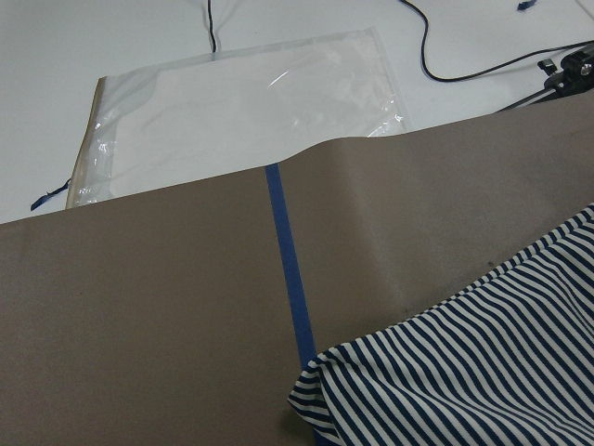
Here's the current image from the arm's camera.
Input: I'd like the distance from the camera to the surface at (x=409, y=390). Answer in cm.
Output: Around 21.6 centimetres.
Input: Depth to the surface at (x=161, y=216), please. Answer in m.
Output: The surface at (x=161, y=216) sits about 0.317 metres away.
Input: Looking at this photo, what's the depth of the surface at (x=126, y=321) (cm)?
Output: It's about 27.8 centimetres away.
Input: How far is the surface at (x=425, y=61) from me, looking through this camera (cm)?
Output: Maybe 52.1 centimetres.
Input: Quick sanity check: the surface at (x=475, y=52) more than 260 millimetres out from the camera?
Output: yes
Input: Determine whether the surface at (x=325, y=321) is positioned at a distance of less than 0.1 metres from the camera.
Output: no
